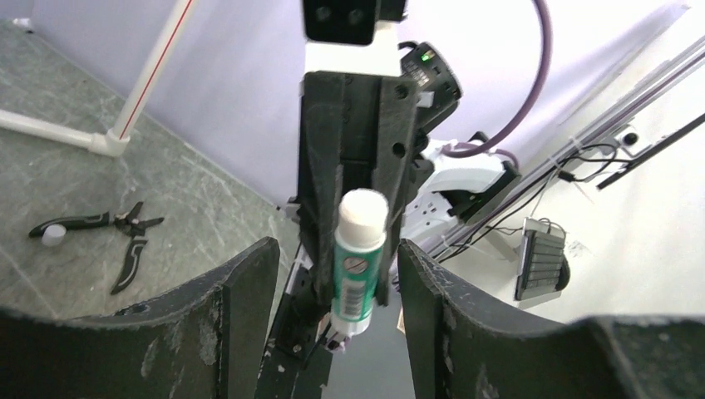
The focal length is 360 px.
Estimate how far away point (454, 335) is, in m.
0.066
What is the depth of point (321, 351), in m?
0.643
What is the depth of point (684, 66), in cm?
64.7
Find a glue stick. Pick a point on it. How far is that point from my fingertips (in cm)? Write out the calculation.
Where the fingertips would meet: at (336, 244), depth ≈ 14.9 cm
Glue stick: at (363, 209), depth ≈ 12.8 cm
Forward = object depth - fingertip depth = 12.8 - 14.9 = -2.1 cm
Right of the fingertips ≈ 1.0 cm
Down from the fingertips ≈ -1.5 cm
Distance = √(forward² + right² + down²) = √((-2.1)² + 1.0² + (-1.5)²) = 2.8 cm
